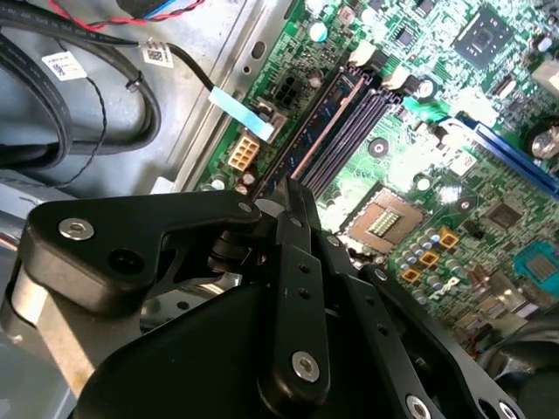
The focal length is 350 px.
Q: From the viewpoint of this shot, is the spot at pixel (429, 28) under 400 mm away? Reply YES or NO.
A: YES
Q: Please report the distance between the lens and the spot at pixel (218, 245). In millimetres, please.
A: 105
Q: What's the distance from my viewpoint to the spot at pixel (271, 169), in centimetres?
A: 19.7
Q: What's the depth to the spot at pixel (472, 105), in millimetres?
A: 190
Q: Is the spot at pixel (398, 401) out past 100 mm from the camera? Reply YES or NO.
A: NO
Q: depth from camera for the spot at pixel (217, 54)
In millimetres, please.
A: 186
